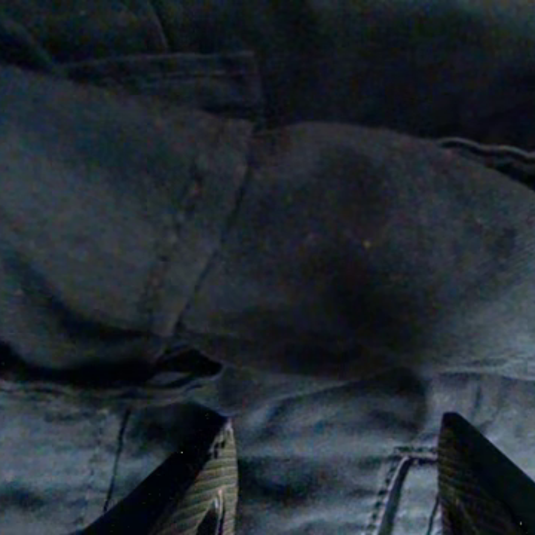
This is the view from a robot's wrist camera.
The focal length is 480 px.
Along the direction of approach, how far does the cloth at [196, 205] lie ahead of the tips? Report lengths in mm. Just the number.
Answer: 6
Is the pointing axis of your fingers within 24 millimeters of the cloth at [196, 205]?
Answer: No
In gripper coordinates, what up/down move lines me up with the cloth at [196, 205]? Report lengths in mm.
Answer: up: 46
